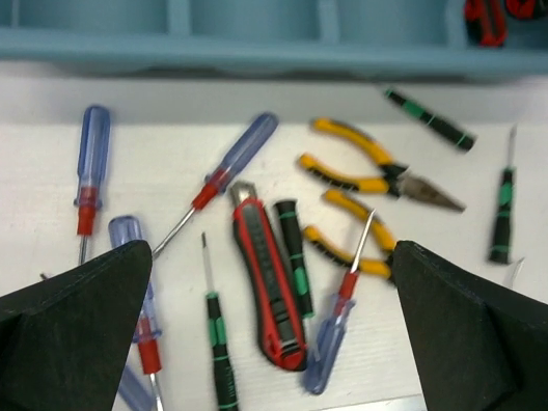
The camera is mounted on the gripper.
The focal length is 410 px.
Moving straight along its axis, the tool tip reaches the level of the red-and-black utility knife at pixel (280, 336) after 1.5 inches.
The forward distance from the fingertips along the tool axis to the black-and-green screwdriver at pixel (223, 373) is 0.6 inches.
The Euclidean distance from the gripper fingertips to the blue-and-red screwdriver at pixel (265, 124) is 8.5 inches.
The side-to-side move that centers the gripper on the black-and-green screwdriver at pixel (223, 373) is 1.7 inches to the left.
